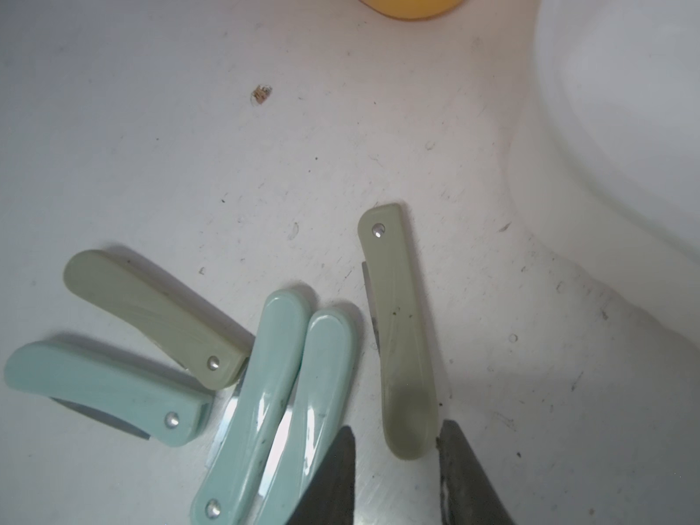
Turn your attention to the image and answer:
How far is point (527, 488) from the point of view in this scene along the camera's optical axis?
0.108 metres

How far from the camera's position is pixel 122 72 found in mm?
187

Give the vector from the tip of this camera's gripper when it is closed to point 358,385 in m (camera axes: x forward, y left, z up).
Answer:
(0.033, 0.008, 0.004)

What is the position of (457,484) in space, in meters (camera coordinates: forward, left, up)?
(0.068, -0.026, -0.050)

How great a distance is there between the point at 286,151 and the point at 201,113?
56mm

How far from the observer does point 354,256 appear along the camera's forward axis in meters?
0.140

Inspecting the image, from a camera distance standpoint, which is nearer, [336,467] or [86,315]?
[336,467]

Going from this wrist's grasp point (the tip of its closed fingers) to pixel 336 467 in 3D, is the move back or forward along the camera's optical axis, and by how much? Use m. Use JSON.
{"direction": "back", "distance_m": 0.019}

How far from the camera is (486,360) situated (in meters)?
0.120

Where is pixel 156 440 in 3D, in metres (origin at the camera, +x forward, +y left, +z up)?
(0.135, 0.085, -0.074)

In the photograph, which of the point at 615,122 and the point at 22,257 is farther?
the point at 22,257

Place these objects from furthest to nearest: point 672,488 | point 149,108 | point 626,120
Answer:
point 149,108, point 626,120, point 672,488

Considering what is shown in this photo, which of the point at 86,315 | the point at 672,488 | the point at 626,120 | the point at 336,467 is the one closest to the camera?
the point at 336,467

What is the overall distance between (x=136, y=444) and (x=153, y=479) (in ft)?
0.053

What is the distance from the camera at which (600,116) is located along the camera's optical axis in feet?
0.440

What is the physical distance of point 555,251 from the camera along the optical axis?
126mm

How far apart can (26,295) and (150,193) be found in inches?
3.10

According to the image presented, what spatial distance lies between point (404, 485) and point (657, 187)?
16.5 cm

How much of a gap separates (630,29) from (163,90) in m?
0.251

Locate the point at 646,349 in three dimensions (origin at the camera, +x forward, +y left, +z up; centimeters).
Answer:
(11.2, -12.4, -3.4)

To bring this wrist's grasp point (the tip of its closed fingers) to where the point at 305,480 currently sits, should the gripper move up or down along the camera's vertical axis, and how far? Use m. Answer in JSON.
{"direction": "down", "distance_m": 0.028}

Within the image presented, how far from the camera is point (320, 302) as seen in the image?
0.137 meters

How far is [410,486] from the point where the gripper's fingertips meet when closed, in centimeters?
3.9

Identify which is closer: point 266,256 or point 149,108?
point 266,256

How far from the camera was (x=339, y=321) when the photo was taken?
130mm

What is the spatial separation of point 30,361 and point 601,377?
0.824 feet

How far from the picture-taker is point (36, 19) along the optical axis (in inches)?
8.18
